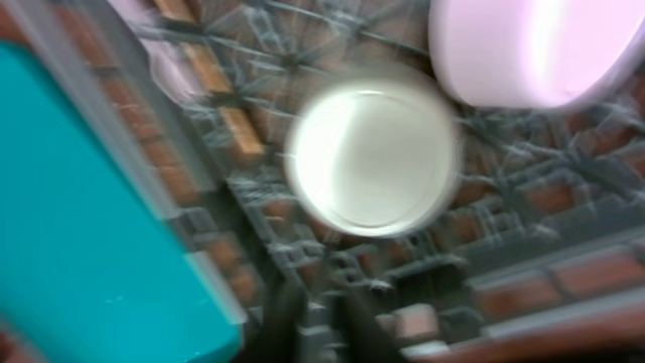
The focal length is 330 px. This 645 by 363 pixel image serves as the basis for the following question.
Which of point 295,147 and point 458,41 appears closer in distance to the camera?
point 458,41

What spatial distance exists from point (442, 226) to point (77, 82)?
0.947 feet

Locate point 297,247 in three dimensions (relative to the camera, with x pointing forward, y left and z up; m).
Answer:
(0.315, 0.021, -0.065)

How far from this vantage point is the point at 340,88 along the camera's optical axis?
180 millimetres

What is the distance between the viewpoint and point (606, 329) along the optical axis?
0.993 feet

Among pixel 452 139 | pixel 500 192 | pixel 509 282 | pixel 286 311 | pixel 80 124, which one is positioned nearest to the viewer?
pixel 286 311

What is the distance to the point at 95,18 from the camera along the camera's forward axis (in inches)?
8.73

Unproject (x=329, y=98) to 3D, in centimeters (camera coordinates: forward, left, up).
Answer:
(18.2, -0.5, 4.5)

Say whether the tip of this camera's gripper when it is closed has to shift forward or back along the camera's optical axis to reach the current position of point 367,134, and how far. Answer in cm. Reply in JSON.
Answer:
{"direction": "forward", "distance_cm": 9.0}

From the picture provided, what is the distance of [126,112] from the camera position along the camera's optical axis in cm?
22.4

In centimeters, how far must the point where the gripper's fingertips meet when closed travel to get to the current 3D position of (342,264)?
22.4

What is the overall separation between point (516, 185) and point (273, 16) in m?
0.233

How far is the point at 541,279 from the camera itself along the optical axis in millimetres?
230

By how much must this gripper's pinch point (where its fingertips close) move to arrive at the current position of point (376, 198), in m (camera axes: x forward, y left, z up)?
(0.102, -0.034, 0.024)

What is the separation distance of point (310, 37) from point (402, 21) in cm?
7.0

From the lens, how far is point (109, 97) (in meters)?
0.214

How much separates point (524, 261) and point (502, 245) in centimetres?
2.6

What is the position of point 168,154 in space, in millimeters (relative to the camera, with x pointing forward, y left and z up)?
(244, 113, 19)

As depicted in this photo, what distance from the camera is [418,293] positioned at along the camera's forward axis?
27.3cm

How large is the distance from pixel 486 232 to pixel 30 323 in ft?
1.873

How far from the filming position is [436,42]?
6.67 inches

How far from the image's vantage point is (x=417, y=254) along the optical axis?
0.298m

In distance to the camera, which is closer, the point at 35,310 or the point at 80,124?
the point at 80,124

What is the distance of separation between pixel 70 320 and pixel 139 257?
16.2 cm

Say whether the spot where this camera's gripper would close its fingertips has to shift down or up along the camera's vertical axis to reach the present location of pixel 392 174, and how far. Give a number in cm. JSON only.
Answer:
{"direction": "up", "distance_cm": 3.8}

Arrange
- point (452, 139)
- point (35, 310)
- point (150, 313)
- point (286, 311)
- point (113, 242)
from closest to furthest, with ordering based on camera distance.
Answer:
point (286, 311), point (452, 139), point (113, 242), point (150, 313), point (35, 310)
